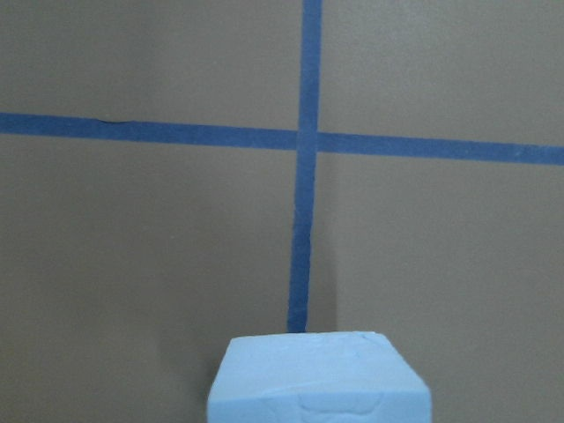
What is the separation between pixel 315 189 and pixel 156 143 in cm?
8.1

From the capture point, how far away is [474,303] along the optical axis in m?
0.206

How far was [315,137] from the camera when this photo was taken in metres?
0.204

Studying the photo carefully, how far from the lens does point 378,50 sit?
0.207 meters

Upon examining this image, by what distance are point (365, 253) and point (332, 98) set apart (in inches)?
3.12

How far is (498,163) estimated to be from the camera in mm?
209

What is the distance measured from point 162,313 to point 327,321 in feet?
0.263

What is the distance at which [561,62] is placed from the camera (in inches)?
8.34

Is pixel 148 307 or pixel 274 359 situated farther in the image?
pixel 148 307

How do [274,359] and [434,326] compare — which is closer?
[274,359]

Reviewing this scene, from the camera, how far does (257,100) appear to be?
0.665ft

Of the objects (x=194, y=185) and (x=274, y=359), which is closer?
(x=274, y=359)

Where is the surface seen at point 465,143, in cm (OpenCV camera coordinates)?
(9.3, -3.6, 20.8)

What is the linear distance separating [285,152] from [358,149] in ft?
0.121

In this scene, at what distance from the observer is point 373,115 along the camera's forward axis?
20.6 centimetres

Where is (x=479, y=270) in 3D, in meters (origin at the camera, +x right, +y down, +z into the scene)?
(0.100, 0.029, 0.207)

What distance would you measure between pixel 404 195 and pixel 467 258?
0.046m

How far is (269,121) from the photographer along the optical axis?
20.3cm

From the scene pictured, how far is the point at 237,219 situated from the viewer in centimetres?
20.0

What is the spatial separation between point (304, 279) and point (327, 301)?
16 mm

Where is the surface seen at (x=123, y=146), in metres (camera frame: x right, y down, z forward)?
(-0.077, -0.032, 0.198)
